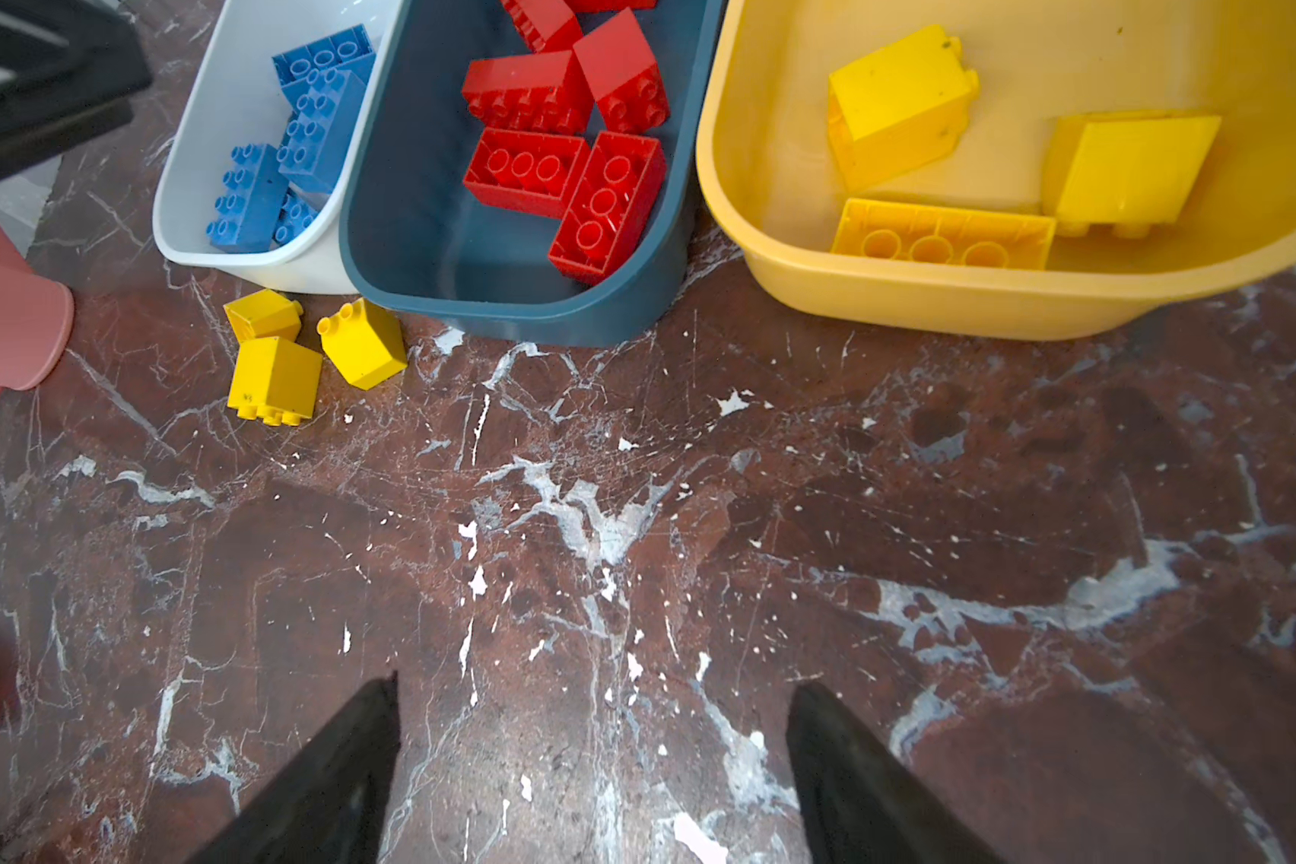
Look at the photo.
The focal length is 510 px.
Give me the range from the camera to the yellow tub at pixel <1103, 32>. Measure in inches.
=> I'd say 7.8 in.
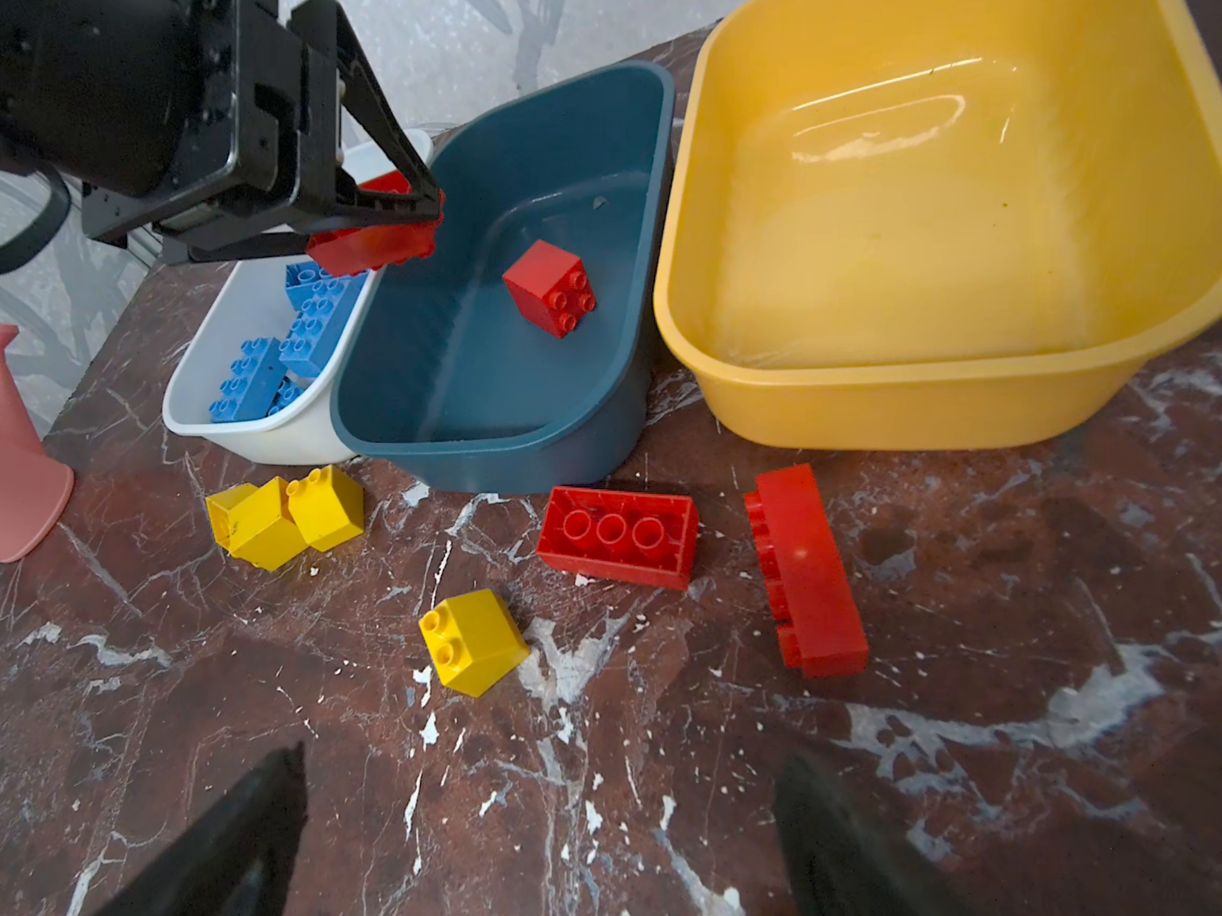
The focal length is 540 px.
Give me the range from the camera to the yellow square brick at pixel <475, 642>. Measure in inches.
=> I'd say 8.9 in.
